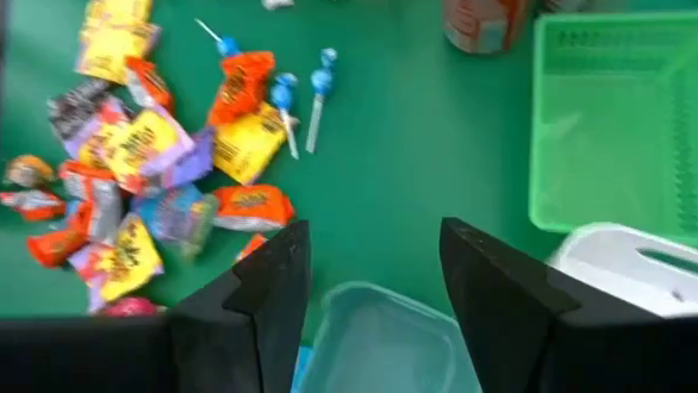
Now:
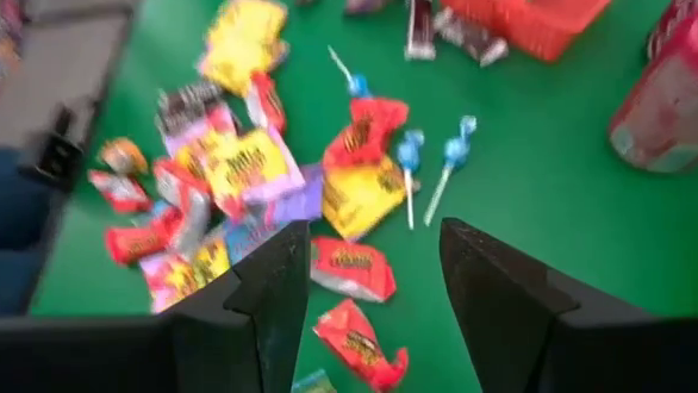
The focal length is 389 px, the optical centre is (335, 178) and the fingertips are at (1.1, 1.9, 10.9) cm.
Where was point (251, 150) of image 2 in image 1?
[142, 130]
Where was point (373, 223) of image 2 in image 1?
[264, 163]
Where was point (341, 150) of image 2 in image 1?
[222, 108]
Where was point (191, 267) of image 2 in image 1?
[115, 249]
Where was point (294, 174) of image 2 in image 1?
[184, 140]
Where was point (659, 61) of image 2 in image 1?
out of view
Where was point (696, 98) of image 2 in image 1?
out of view
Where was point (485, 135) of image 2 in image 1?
[346, 60]
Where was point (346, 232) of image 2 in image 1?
[242, 178]
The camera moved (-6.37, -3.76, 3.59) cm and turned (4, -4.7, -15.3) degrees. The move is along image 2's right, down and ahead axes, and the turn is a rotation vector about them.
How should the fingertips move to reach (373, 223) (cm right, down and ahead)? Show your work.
Match in image 1: (264, 163)
Lens distortion: small
Corrected for the turn = (264, 163) rotated by (-4, 4.7, 15.3) degrees = (299, 176)
Shift in x = 299 − 373 = -74 px
Pixels from centre = 299 − 335 = -36 px
Depth = (focal length × move right − pixels from centre × move ahead) ÷ shift = (389 × (-6.37) − (-36) × 3.59) ÷ (-74) = (-2477.93 − (-129.24)) ÷ (-74) = -2348.69 ÷ (-74) = 31.7 cm
Right of the camera = (x − centre x) × depth ÷ focal length = (373 − 335) × 31.7 ÷ 389 = 3.1 cm
Down from the camera = (y − centre y) × depth ÷ focal length = (223 − 178) × 31.7 ÷ 389 = 3.7 cm
From the fingertips = (right, down, depth) − fingertips = (3.1, 3.7, 31.7) − (1.1, 1.9, 10.9) = (2.0, 1.8, 20.8) cm
Would closing now pinch that exact spot? no
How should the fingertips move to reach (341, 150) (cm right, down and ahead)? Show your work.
Match in image 1: (222, 108)
Lens distortion: small
Corrected for the turn = (222, 108) rotated by (-4, 4.7, 15.3) degrees = (275, 114)
Shift in x = 275 − 341 = -66 px
Pixels from centre = 275 − 335 = -60 px
Depth = (focal length × move right − pixels from centre × move ahead) ÷ shift = (389 × (-6.37) − (-60) × 3.59) ÷ (-66) = (-2477.93 − (-215.4)) ÷ (-66) = -2262.53 ÷ (-66) = 34.3 cm
Right of the camera = (x − centre x) × depth ÷ focal length = (341 − 335) × 34.3 ÷ 389 = 0.5 cm
Down from the camera = (y − centre y) × depth ÷ focal length = (150 − 178) × 34.3 ÷ 389 = -2.5 cm
From the fingertips = (right, down, depth) − fingertips = (0.5, -2.5, 34.3) − (1.1, 1.9, 10.9) = (-0.6, -4.4, 23.4) cm
Would closing now pinch that exact spot? no
